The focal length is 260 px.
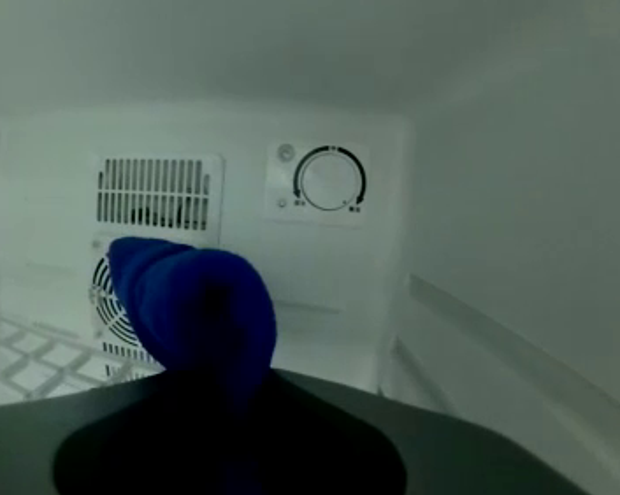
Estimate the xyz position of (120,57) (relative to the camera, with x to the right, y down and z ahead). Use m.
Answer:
(-0.086, -0.094, 0.089)

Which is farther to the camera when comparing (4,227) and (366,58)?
(4,227)

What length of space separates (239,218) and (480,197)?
0.432ft

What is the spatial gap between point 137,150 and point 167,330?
0.440ft

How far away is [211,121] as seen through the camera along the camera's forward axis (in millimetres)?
151

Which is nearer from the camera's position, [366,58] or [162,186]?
[366,58]

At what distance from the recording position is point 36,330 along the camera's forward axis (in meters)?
0.139

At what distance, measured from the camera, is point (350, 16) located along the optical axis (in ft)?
0.250

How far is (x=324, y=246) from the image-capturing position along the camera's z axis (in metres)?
0.176

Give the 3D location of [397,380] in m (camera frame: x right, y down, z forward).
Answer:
(0.057, 0.081, 0.159)

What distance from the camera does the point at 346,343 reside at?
0.191 meters

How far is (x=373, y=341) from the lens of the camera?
191 mm

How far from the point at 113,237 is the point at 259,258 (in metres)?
0.108

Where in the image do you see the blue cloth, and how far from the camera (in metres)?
(195,304), 0.087 metres

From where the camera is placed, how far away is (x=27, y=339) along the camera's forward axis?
131mm

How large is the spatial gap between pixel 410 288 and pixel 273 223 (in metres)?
0.094

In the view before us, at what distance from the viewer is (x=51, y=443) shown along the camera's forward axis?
0.029 meters
